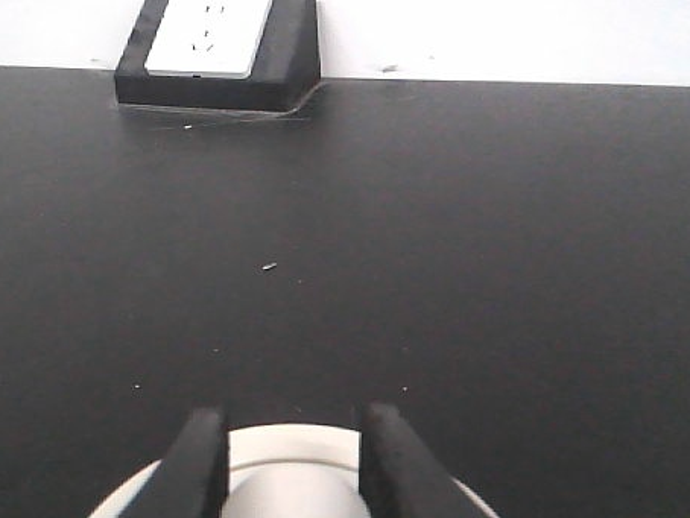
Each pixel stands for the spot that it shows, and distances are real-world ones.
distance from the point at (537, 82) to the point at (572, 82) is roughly 1 inch
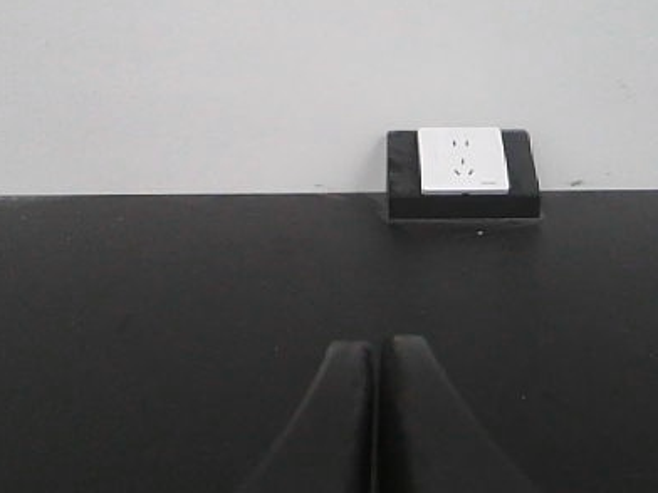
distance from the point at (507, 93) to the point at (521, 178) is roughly 4 inches
